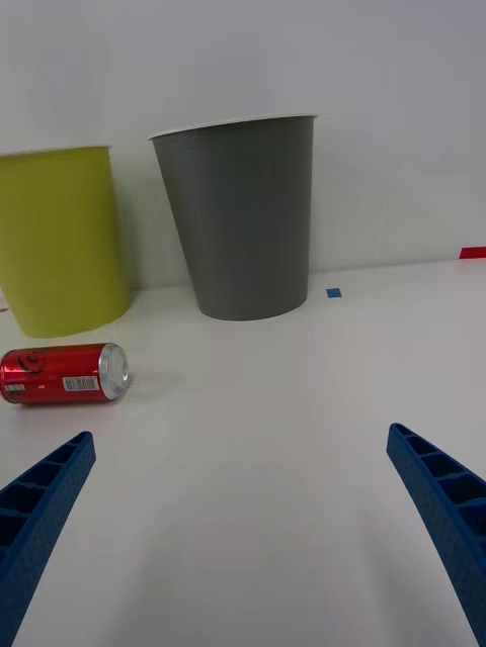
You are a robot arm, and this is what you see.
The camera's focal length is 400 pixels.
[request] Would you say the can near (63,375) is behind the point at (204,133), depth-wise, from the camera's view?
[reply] Nope
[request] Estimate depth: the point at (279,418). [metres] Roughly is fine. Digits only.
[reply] 0.32
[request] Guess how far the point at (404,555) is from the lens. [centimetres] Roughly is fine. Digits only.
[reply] 20
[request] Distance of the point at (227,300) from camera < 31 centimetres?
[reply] Nope
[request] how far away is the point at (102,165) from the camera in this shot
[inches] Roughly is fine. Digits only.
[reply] 20
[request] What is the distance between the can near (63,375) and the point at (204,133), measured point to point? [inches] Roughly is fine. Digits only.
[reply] 11
